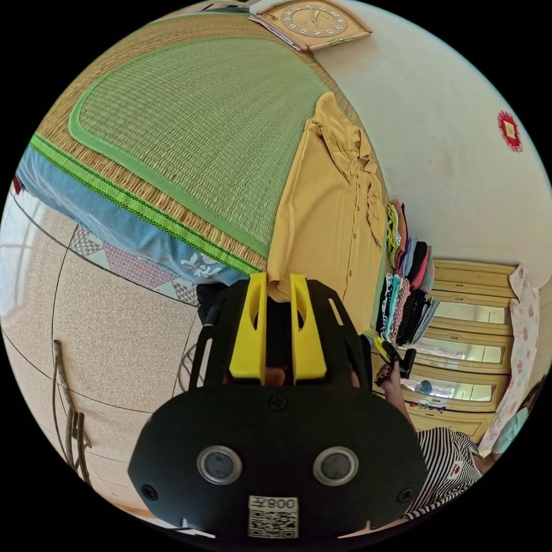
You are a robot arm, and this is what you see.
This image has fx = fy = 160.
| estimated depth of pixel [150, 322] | 692 millimeters |
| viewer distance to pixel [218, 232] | 206 millimeters |
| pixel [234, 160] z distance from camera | 202 millimeters |
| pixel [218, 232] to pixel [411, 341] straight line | 1590 millimeters |
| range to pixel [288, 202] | 281 millimeters |
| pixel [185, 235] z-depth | 176 millimeters |
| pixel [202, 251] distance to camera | 195 millimeters |
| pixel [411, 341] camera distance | 1046 millimeters |
